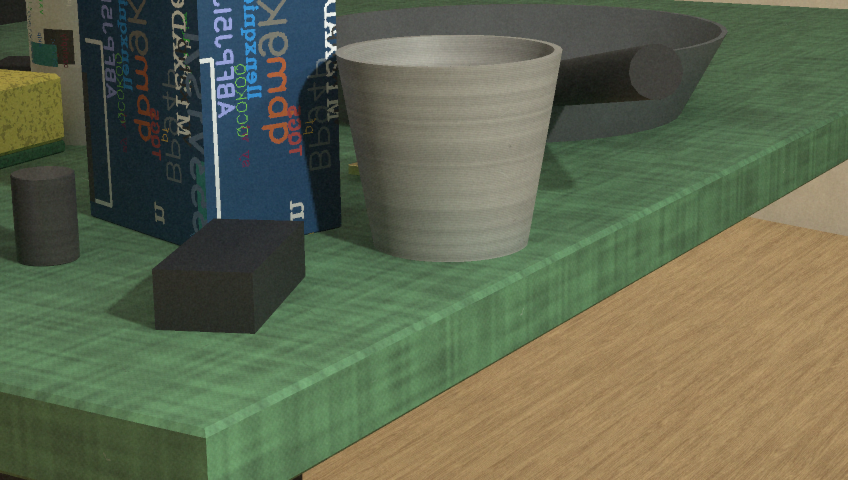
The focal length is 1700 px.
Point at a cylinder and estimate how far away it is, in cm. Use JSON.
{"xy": [45, 215], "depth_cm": 63.9}
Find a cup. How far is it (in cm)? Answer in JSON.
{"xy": [449, 140], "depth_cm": 62.1}
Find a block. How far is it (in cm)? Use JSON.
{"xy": [229, 276], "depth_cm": 55.5}
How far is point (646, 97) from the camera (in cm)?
66.3
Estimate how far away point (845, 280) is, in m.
3.969
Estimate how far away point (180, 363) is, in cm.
53.0
